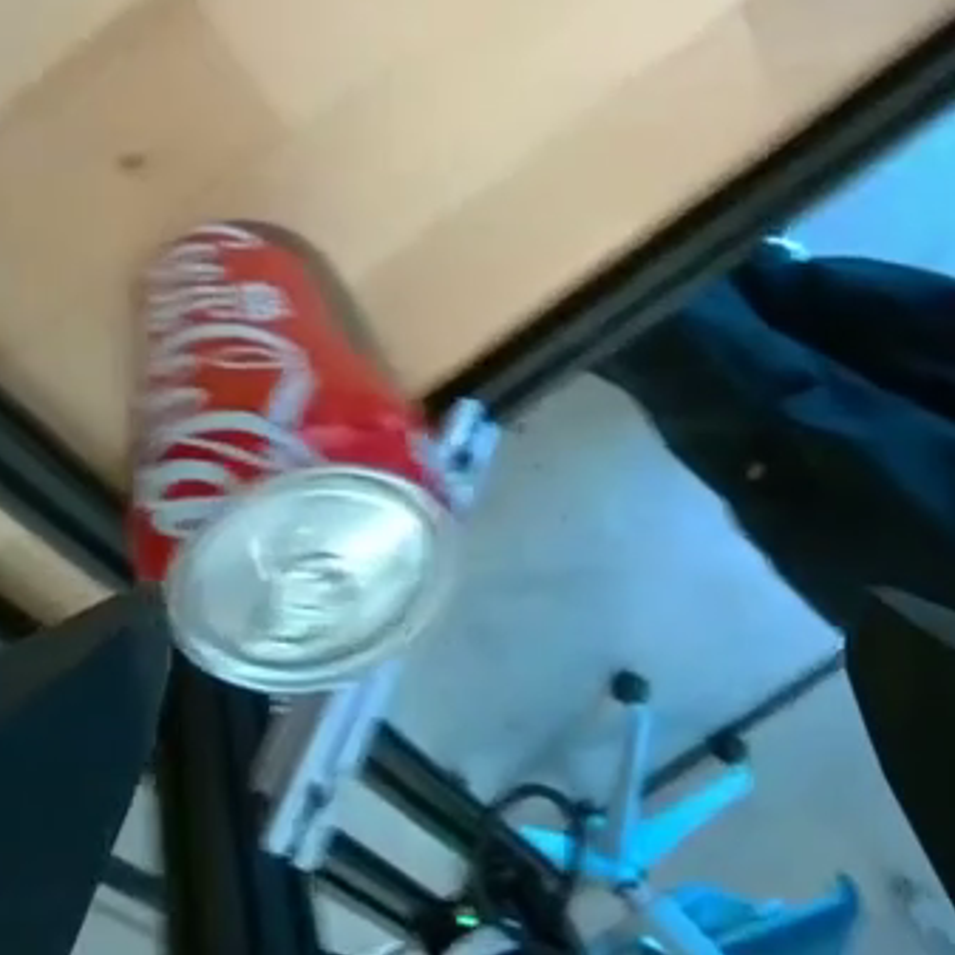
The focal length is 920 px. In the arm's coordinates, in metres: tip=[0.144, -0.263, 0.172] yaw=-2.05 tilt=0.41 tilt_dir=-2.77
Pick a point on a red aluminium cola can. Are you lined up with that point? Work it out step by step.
Red aluminium cola can: pixel (264, 486)
Where the gripper would land: (239, 164)
Offset right in the image ≈ -0.019 m (measured in the arm's xy plane; from this camera angle, the point appears right of the landing spot)
Offset up in the image ≈ -0.018 m
Image right, in the arm's axes = (cos(yaw), sin(yaw)) = (cos(-2.05), sin(-2.05)) = (-0.461, -0.887)
Image up, in the arm's axes = (-sin(yaw), cos(yaw)) = (0.887, -0.461)
Move = offset right × image right + offset up × image up = -0.019 × (-0.461, -0.887) + (-0.018) × (0.887, -0.461) = (-0.007, 0.025) m
Goal = tip + move = (0.144, -0.263) + (-0.007, 0.025) = (0.137, -0.238) m
Distance to move = √((-0.007)² + 0.025²) = 0.026 m
Lined up (within 0.02 m)? 0.026 ≥ 0.02, so no
